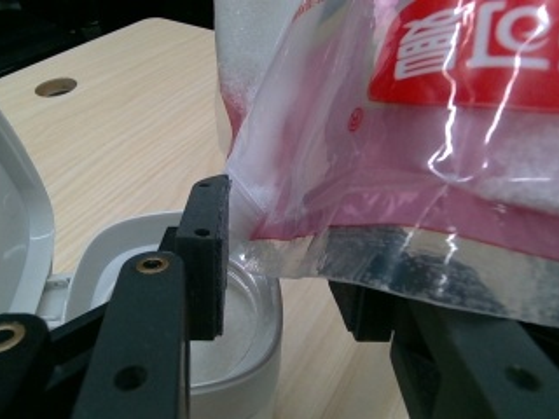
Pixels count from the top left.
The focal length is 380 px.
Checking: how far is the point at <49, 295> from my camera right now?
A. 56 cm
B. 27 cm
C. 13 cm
C. 13 cm
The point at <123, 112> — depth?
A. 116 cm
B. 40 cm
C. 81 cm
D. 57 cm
B. 40 cm
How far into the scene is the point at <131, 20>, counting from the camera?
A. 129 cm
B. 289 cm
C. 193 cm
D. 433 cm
A. 129 cm
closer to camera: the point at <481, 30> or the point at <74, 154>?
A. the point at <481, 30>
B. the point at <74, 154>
A. the point at <481, 30>
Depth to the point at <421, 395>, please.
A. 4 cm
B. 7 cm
B. 7 cm
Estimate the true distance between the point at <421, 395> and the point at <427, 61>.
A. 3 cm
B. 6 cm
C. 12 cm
B. 6 cm
